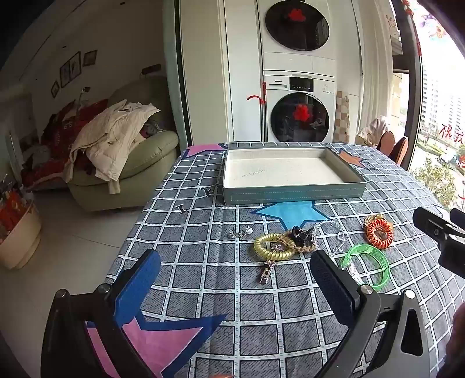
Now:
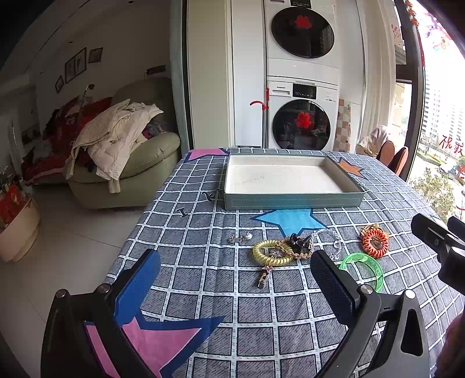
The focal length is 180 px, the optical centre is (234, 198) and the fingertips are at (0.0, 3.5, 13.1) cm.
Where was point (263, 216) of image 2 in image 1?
[263, 209]
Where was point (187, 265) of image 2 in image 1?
[186, 262]
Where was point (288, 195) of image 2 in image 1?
[288, 187]
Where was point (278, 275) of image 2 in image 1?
[280, 270]
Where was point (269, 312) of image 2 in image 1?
[272, 308]
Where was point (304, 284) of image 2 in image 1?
[308, 278]
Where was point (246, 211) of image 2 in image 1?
[246, 205]
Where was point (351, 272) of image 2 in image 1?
[356, 264]
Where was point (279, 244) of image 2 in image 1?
[280, 237]
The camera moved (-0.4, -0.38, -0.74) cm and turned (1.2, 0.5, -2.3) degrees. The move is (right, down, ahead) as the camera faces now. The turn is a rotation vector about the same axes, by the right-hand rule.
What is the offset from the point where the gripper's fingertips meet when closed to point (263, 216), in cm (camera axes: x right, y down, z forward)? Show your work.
Same point in image 1: (263, 209)
Lens distortion: small
With the camera's turn undone = (263, 209) rotated by (-1.2, -0.5, 2.3) degrees = (261, 214)
Parallax in x = 261 - 263 = -2 px, too small to triangulate
Estimated depth ~ 31.4 cm
Right of the camera = (x - centre x) * depth / focal length = (263 - 234) * 31.4 / 180 = 5.1 cm
Down from the camera = (y - centre y) * depth / focal length = (216 - 198) * 31.4 / 180 = 3.1 cm
From the fingertips = (right, down, depth) - fingertips = (5.1, 3.1, 31.4) - (0.0, 3.5, 13.1) = (5.1, -0.4, 18.3) cm
Is that point where the fingertips would close? no
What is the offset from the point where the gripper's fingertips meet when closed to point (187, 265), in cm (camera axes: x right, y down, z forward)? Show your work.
Same point in image 1: (186, 262)
Lens distortion: small
With the camera's turn undone = (186, 262) rotated by (-1.2, -0.5, 2.3) degrees = (181, 264)
Parallax in x = 181 - 187 = -6 px, too small to triangulate
Estimated depth ~ 23.1 cm
Right of the camera ~ -6.5 cm
Down from the camera ~ 9.2 cm
From the fingertips = (right, down, depth) - fingertips = (-6.5, 9.2, 23.1) - (0.0, 3.5, 13.1) = (-6.5, 5.7, 10.0) cm
Is that point where the fingertips would close? no
